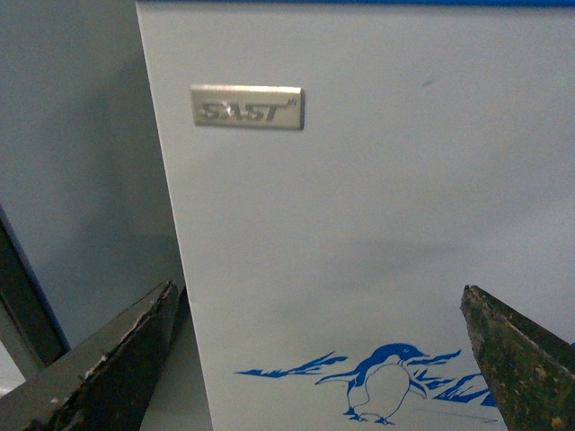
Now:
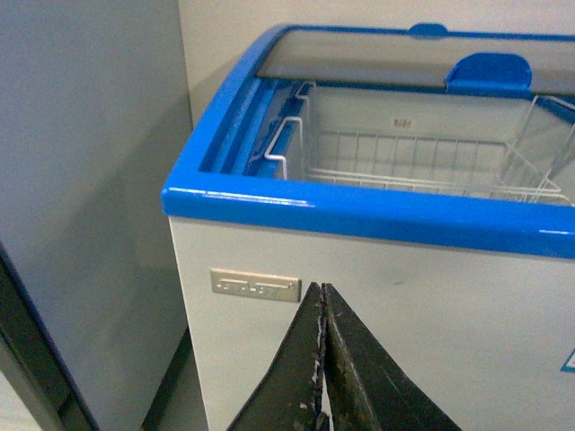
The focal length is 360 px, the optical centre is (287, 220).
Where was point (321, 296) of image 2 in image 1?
on the gripper
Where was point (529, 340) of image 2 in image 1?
hidden
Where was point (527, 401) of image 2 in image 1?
hidden
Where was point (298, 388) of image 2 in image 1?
on the gripper
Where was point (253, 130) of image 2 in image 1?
hidden
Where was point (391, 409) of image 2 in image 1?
on the gripper
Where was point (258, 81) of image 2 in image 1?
hidden
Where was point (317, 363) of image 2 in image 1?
on the gripper
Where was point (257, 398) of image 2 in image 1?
on the gripper
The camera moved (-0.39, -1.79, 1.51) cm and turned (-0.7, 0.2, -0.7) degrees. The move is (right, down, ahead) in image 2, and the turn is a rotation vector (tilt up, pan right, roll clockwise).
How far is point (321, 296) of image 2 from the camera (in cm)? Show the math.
In image 1: it moves with the camera, so can't triangulate
Depth ≈ 9.0 cm
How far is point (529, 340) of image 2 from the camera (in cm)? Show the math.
In image 1: hidden, so can't triangulate
Depth ≈ 26.9 cm
